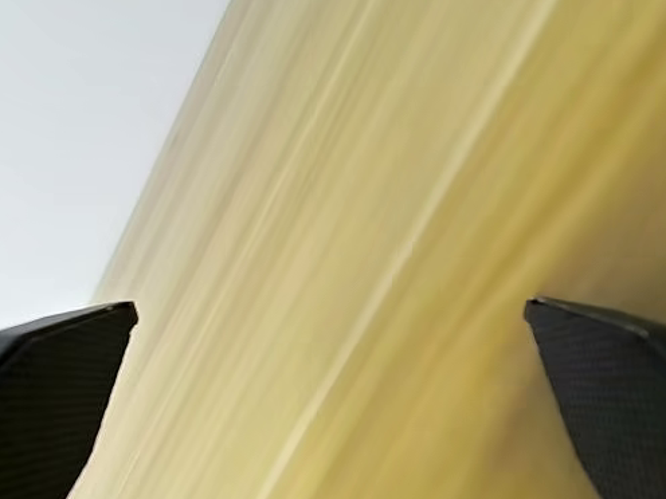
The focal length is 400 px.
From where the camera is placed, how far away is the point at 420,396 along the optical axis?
0.116 meters

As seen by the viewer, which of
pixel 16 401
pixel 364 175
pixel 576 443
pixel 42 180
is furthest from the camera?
pixel 42 180

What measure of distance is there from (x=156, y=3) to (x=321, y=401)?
0.546 meters

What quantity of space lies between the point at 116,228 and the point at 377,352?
1.914ft

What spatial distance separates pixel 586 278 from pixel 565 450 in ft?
0.127

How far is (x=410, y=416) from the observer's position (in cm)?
11.6

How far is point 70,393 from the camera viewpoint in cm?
7.0

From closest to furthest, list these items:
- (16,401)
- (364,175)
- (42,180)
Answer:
(16,401) → (364,175) → (42,180)

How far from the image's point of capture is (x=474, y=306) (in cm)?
11.4

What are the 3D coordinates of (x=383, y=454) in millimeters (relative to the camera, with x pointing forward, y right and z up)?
(118, 15, -60)

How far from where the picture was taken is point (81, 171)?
54.8 cm

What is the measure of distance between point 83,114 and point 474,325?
1.885 ft

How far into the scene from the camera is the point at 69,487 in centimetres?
6.9

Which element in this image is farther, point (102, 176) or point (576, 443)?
point (102, 176)

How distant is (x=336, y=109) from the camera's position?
21.3 centimetres

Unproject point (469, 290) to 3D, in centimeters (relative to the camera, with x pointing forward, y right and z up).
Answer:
(11.7, 3.9, -1.2)

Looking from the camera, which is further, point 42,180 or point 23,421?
point 42,180

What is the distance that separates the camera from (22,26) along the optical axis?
44.6cm

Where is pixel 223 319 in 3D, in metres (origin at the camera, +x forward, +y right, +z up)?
(0.233, -0.064, -0.041)

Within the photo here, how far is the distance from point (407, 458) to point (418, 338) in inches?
1.31

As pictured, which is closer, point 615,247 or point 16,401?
point 16,401

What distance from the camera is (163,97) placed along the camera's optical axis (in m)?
0.551

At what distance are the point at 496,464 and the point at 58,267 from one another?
2.193ft
